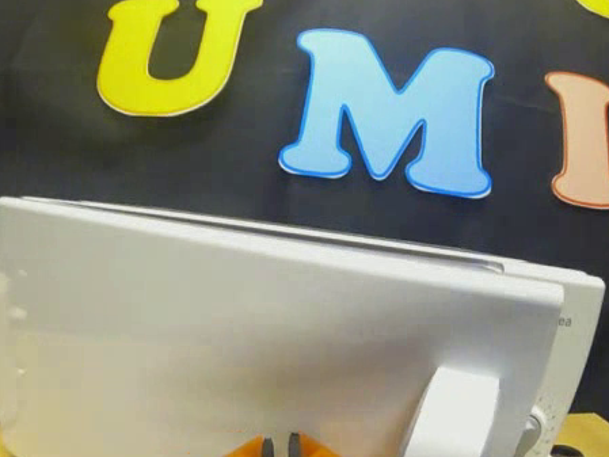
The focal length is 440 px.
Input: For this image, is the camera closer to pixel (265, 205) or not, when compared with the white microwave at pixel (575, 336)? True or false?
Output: false
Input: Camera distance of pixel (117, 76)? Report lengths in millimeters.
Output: 685 mm
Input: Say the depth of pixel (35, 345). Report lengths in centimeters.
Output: 20.3 cm
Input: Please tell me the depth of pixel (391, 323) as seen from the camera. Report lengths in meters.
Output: 0.129 m
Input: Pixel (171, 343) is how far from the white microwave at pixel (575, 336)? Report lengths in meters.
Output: 0.206 m
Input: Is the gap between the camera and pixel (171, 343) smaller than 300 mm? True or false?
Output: true
